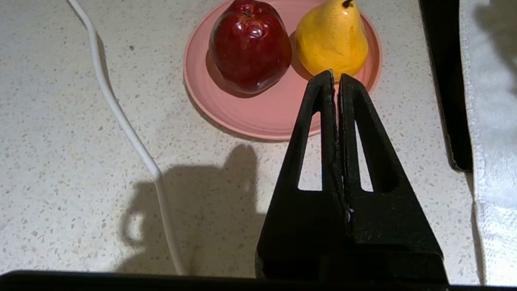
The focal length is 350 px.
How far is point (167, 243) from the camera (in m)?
0.250
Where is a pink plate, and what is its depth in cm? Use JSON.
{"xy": [259, 116], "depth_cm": 30.3}
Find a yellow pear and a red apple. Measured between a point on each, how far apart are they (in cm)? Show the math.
Yellow pear: at (331, 35), depth ≈ 27.9 cm
Red apple: at (249, 38), depth ≈ 26.1 cm
Offset across the image ≈ 6.3 cm
Depth offset = 27.9 − 26.1 = 1.8 cm
Total distance = √(offset across the image² + depth offset²) = √(6.3² + 1.8²) = 6.6 cm
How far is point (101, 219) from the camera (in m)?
0.259
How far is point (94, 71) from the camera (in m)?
0.332
